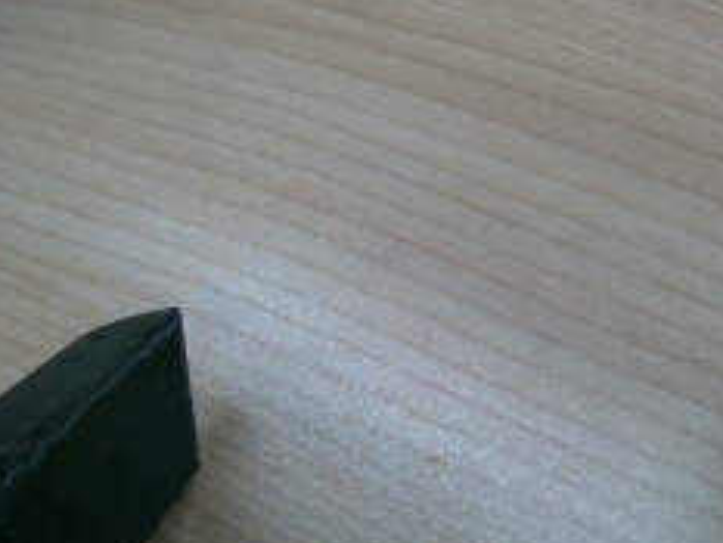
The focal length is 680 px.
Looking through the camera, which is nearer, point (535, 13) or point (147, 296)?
point (147, 296)

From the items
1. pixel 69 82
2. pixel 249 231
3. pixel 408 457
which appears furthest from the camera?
pixel 69 82

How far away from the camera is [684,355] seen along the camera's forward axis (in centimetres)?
9.8

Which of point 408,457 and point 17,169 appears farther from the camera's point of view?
point 17,169

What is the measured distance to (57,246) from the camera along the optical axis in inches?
4.78

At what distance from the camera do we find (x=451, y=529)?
3.59 inches

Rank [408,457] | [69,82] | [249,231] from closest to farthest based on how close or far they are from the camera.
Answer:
[408,457], [249,231], [69,82]

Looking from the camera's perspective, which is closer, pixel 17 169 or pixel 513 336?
pixel 513 336

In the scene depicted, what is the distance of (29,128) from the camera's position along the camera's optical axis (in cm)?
13.5

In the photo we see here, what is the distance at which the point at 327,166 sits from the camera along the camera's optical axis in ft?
0.403

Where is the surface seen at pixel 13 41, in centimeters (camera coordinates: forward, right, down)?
(14.7, -6.9, -4.6)

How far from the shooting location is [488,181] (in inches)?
4.62

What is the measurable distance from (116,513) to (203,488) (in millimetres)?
27

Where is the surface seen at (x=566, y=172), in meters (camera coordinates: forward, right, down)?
(0.116, 0.036, -0.018)

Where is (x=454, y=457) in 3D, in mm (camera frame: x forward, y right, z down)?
(96, 14, 27)

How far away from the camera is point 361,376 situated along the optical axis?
0.103 metres

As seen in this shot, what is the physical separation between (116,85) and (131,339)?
7.7cm

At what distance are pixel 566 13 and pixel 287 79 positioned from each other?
0.058 meters

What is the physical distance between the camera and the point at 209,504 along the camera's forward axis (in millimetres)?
97

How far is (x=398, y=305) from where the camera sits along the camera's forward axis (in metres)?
0.108

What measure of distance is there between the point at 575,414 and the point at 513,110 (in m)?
0.059

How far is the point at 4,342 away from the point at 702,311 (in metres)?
0.111

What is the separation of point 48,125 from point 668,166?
0.115m
